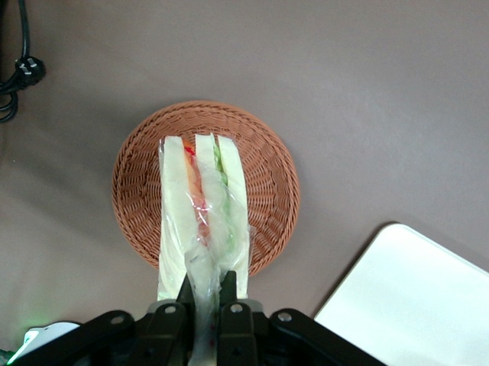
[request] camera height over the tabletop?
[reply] approx. 19 inches
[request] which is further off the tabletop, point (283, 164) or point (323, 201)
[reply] point (283, 164)
